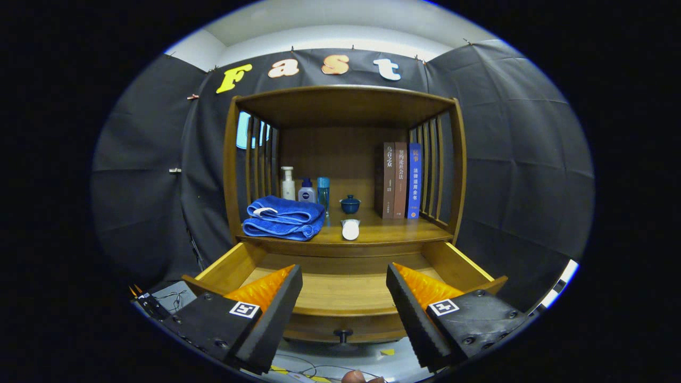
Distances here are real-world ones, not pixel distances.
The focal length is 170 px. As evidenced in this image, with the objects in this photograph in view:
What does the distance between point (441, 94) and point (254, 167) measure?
1304mm

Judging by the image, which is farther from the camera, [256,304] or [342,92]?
[342,92]

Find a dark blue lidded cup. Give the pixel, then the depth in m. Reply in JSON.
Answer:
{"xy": [350, 204], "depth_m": 0.572}

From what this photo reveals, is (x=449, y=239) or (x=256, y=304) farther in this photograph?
(x=449, y=239)

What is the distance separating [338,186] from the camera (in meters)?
0.676

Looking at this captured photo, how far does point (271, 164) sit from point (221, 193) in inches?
26.57

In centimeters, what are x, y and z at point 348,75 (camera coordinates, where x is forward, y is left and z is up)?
(92.7, -2.5, 98.7)

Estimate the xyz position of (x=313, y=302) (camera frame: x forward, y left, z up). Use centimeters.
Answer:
(29.2, 6.3, -24.4)

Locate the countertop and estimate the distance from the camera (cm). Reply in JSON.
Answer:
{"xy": [388, 232], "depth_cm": 41.5}

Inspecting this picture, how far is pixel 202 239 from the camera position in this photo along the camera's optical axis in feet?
3.046

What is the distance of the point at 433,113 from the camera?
1.304ft

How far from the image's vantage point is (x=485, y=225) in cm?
69.7

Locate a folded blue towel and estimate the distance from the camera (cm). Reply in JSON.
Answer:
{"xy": [284, 218], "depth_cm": 37.8}

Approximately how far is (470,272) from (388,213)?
332mm

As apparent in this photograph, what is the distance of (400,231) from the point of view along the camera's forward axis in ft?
1.386

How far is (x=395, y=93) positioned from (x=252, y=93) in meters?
1.104

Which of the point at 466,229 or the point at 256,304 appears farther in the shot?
the point at 466,229

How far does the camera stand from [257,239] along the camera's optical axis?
350 mm

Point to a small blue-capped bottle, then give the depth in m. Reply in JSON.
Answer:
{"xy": [306, 190], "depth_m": 0.572}

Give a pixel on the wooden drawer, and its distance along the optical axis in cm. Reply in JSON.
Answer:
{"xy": [234, 263], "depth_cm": 30.3}

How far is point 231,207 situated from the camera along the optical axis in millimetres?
338

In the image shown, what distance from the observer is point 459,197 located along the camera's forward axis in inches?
13.46
